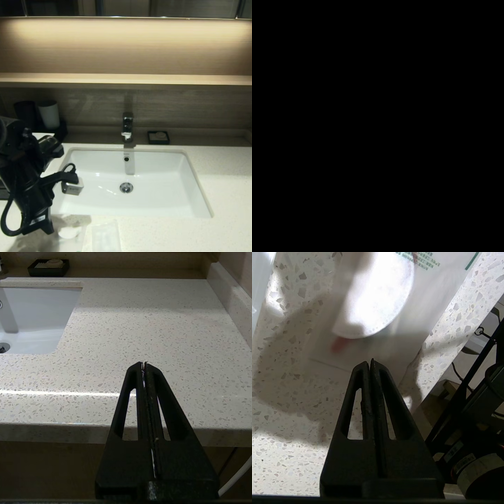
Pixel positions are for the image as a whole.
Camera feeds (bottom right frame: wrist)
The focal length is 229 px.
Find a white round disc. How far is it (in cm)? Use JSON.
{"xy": [377, 297], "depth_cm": 12.6}
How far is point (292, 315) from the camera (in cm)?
12.7
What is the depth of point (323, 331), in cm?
13.4
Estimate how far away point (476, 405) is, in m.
0.299
